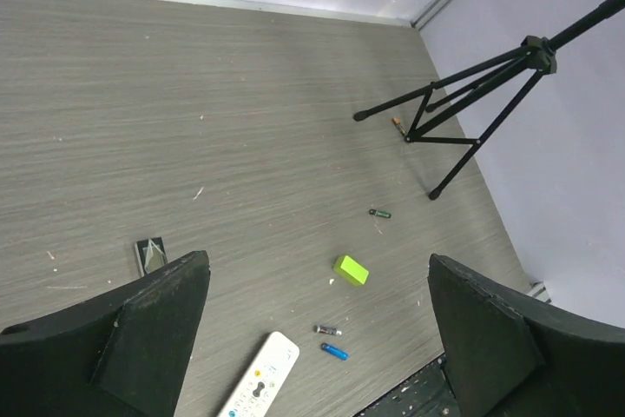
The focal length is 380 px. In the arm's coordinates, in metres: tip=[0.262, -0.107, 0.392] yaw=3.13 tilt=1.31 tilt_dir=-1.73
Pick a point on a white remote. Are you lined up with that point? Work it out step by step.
White remote: at (266, 373)
Where the gripper would land if lowered straight down: (166, 332)
Gap right in the picture ≈ 0.125 m
Gap up in the picture ≈ -0.047 m
Picture right, in the arm's axes = (cos(yaw), sin(yaw)) = (cos(3.13), sin(3.13)) = (-1.000, 0.012)
Picture up, in the arm's axes = (-sin(yaw), cos(yaw)) = (-0.012, -1.000)
Move = gap right × picture right + gap up × picture up = 0.125 × (-1.000, 0.012) + (-0.047) × (-0.012, -1.000) = (-0.124, 0.049) m
Goal = tip + move = (0.262, -0.107) + (-0.124, 0.049) = (0.138, -0.058) m
Length of the move = √((-0.124)² + 0.049²) = 0.133 m
Lined up (within 0.02 m)? 0.133 ≥ 0.02, so no
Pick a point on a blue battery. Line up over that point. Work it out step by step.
Blue battery: at (327, 347)
Where the gripper would land if lowered straight down: (166, 332)
Gap right in the picture ≈ 0.226 m
Gap up in the picture ≈ -0.012 m
Picture right, in the arm's axes = (cos(yaw), sin(yaw)) = (cos(3.13), sin(3.13)) = (-1.000, 0.012)
Picture up, in the arm's axes = (-sin(yaw), cos(yaw)) = (-0.012, -1.000)
Move = gap right × picture right + gap up × picture up = 0.226 × (-1.000, 0.012) + (-0.012) × (-0.012, -1.000) = (-0.226, 0.015) m
Goal = tip + move = (0.262, -0.107) + (-0.226, 0.015) = (0.036, -0.092) m
Length of the move = √((-0.226)² + 0.015²) = 0.226 m
Lined up already (within 0.02 m)? 0.226 ≥ 0.02, so no
